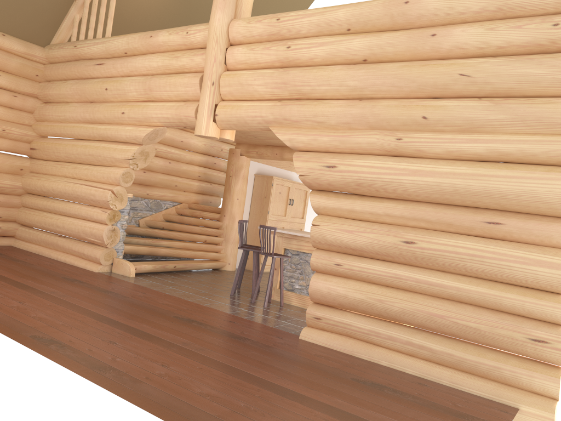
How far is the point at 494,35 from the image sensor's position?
5.38 meters

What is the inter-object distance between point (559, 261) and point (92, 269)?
7.51 metres

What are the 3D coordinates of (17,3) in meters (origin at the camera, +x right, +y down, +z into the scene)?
(-5.25, -4.13, 9.69)

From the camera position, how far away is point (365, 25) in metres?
6.34

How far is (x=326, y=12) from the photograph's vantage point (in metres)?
6.60

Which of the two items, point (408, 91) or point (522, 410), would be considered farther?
point (408, 91)

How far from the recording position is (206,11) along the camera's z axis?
40.5 ft

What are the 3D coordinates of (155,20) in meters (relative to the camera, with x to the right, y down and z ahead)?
(-3.00, -4.58, 11.71)

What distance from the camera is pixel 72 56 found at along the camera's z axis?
10.1 metres

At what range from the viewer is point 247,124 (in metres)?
7.28

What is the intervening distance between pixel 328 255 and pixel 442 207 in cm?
155

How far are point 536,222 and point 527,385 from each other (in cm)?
165

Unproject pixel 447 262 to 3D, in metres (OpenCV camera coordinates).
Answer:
(1.86, 0.57, 5.39)

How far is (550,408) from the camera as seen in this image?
4689mm

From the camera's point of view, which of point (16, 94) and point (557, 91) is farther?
point (16, 94)

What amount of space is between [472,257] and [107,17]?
378 inches

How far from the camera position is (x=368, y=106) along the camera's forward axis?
611cm

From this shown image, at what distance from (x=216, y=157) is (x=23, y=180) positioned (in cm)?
461

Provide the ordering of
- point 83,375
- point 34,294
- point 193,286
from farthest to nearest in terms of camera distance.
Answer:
point 193,286, point 34,294, point 83,375

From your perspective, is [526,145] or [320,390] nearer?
[320,390]

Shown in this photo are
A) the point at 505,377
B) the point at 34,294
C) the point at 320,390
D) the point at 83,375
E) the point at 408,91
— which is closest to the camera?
the point at 83,375

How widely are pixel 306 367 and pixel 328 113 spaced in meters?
3.22

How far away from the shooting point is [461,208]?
18.1 ft
